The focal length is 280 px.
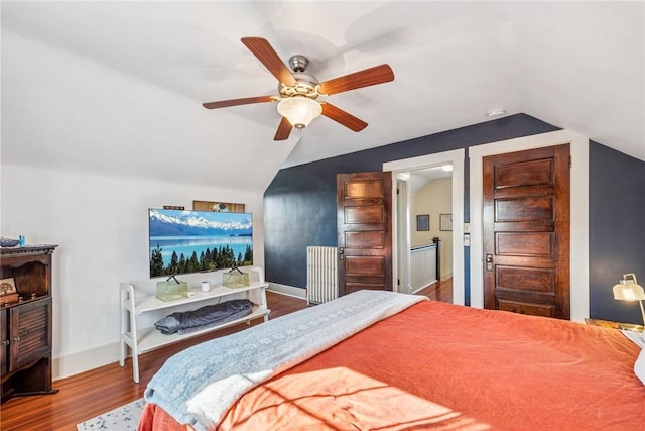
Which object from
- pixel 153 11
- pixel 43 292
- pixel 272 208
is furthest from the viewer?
pixel 272 208

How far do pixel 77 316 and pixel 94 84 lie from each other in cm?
201

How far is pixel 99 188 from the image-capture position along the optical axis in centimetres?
273

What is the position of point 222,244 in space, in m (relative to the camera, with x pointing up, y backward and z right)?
(-0.34, -3.26, -1.15)

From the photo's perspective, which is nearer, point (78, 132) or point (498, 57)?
point (498, 57)

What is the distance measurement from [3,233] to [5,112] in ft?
3.11

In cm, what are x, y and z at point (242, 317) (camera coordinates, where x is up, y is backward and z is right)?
(-112, -313, -88)

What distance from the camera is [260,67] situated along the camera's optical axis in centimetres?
205

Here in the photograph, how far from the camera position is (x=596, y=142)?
2.54 meters

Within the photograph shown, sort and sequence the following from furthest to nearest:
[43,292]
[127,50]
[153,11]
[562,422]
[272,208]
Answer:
[272,208], [43,292], [127,50], [153,11], [562,422]

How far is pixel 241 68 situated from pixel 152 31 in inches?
22.2

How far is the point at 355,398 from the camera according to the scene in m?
1.02

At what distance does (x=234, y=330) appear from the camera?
344cm

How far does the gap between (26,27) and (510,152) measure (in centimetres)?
387

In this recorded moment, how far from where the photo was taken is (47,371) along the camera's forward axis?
222 cm

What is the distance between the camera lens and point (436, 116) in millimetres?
2941

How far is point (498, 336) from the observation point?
5.07ft

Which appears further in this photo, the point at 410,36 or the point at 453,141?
the point at 453,141

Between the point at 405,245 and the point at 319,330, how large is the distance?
336cm

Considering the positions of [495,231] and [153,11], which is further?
[495,231]

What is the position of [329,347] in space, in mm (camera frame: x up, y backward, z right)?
(-655, -1412, 33)

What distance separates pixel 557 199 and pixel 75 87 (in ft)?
13.5

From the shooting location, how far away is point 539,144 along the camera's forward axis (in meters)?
2.77
